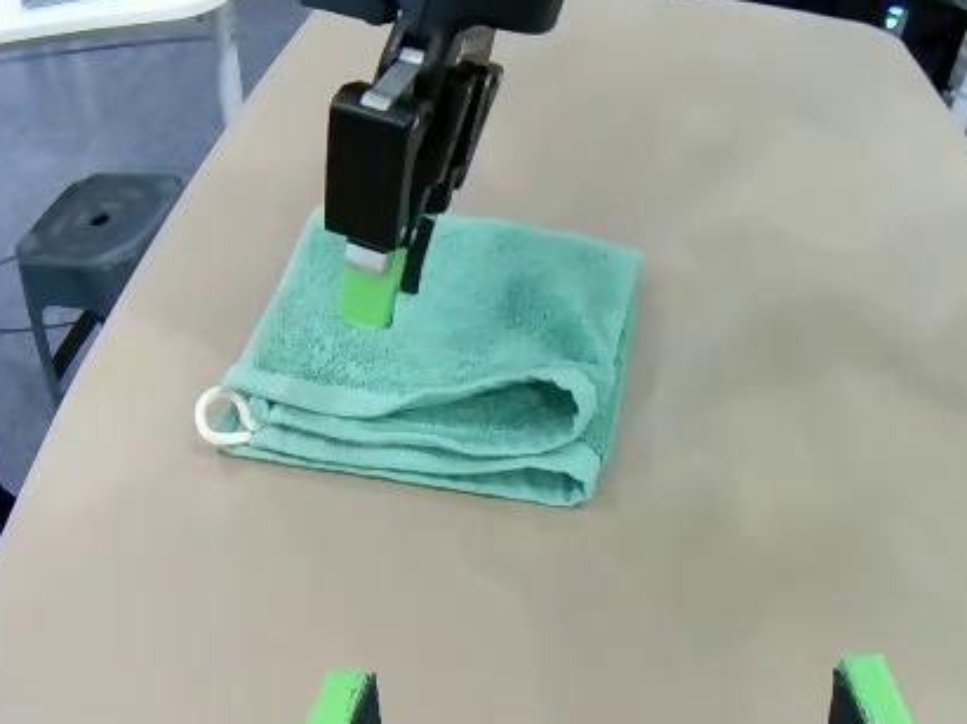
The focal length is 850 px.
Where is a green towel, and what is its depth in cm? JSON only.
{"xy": [490, 393], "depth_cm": 38.8}
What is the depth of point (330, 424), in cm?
38.1
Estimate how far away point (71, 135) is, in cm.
211.7
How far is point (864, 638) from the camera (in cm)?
34.5
